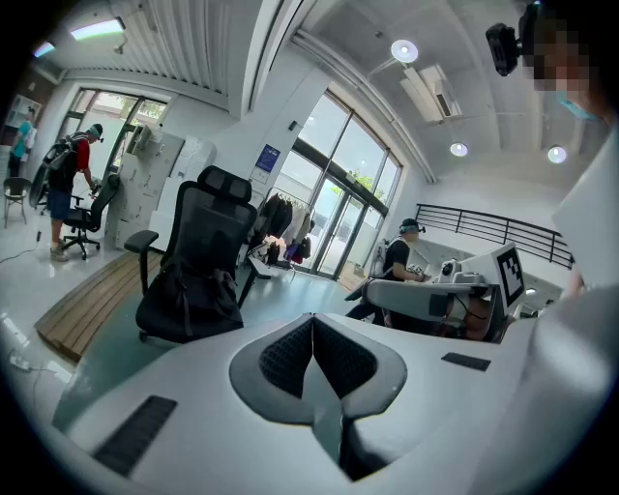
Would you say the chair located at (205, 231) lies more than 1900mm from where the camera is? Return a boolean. false
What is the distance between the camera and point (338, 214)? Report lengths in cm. Somewhere near 365cm.
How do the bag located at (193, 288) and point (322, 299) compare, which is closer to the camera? That's the bag located at (193, 288).
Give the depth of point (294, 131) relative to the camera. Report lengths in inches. The depth is 94in.
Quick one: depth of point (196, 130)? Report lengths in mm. Roughly 1637mm from the viewpoint.
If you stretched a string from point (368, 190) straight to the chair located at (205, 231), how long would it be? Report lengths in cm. My estimate is 408cm.
